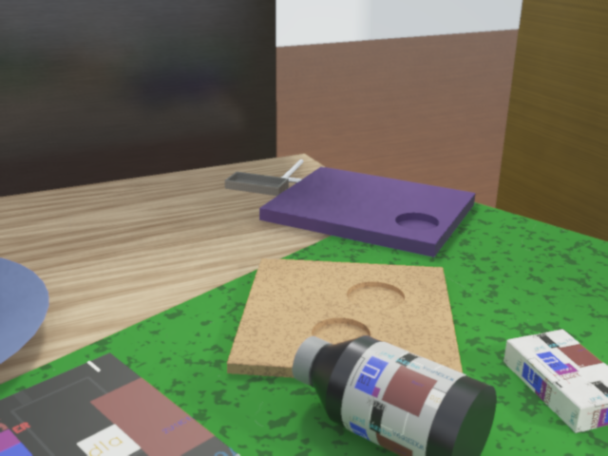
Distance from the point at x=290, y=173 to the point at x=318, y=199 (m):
0.123
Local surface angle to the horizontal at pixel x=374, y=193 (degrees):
0
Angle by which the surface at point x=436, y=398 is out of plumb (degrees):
59
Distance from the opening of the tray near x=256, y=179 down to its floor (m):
0.008
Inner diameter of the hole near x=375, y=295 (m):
0.047
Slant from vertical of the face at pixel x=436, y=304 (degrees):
90
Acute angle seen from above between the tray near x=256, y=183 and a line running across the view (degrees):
20
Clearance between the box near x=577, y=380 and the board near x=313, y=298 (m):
0.033
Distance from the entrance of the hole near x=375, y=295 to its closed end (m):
0.005
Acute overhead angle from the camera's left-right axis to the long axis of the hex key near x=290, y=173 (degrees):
73
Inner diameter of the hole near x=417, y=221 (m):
0.043
